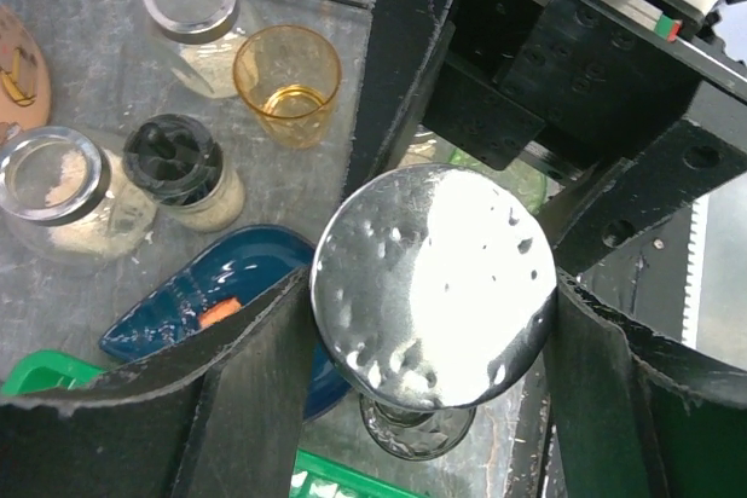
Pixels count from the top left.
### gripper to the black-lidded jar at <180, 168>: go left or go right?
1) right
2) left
2) left

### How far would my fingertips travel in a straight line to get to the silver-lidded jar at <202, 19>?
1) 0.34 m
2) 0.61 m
1) 0.34 m

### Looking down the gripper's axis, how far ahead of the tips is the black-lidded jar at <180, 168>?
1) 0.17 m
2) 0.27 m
1) 0.17 m

